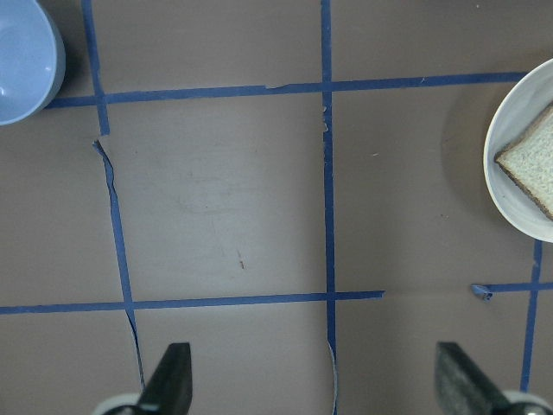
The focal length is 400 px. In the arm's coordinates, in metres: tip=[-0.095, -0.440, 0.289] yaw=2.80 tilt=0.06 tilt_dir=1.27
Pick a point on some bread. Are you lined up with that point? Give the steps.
Bread: pixel (527, 159)
Spot straight below the gripper: (290, 214)
Offset right in the picture ≈ 0.248 m
Offset up in the picture ≈ 0.057 m
Picture right, in the arm's axes = (cos(yaw), sin(yaw)) = (cos(2.80), sin(2.80)) = (-0.942, 0.335)
Picture up, in the arm's axes = (-sin(yaw), cos(yaw)) = (-0.335, -0.942)
Move = offset right · picture right + offset up · picture up = 0.248 · (-0.942, 0.335) + 0.057 · (-0.335, -0.942) = (-0.253, 0.029) m
Target = tip + move = (-0.095, -0.440) + (-0.253, 0.029) = (-0.348, -0.411) m
Length of the move = √((-0.253)² + 0.029²) = 0.255 m
Lined up (within 0.02 m)? 0.255 ≥ 0.02, so no
